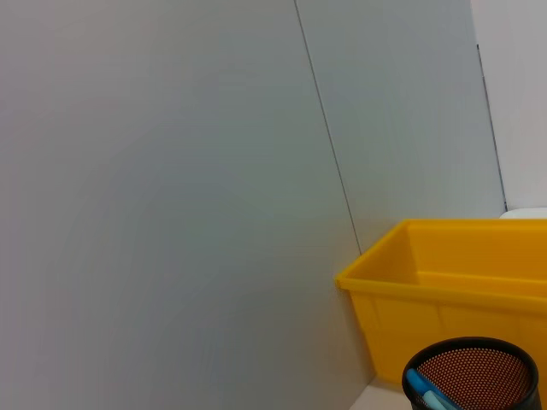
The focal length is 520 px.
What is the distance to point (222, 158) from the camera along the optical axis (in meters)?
0.379

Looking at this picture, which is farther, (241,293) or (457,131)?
(457,131)

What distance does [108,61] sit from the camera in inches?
12.28

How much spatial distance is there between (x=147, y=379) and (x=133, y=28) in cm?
22.0

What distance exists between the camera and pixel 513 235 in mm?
490

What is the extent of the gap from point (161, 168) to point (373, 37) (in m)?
0.302

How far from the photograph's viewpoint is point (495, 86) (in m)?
0.756

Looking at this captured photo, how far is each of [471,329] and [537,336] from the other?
4.8cm

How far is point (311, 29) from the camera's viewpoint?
1.505ft

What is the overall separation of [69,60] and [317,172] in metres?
0.236

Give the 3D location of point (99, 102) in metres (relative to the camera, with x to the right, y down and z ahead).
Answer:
(-0.098, -0.061, 0.308)

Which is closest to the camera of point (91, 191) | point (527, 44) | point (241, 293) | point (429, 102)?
point (91, 191)

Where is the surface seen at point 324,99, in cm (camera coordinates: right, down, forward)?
(5.2, -9.8, 47.2)

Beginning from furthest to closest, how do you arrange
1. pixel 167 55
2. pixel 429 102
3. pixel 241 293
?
pixel 429 102 > pixel 241 293 > pixel 167 55

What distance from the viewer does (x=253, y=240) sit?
1.322 ft

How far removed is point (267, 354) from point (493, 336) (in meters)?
0.173

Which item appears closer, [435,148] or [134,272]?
[134,272]

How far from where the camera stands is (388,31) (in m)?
0.559

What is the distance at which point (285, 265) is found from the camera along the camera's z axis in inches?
16.93

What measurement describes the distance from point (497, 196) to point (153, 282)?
25.06 inches

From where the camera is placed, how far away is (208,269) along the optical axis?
369mm

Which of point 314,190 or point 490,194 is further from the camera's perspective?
point 490,194

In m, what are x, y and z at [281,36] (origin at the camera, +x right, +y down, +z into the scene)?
(0.012, -0.140, 0.429)
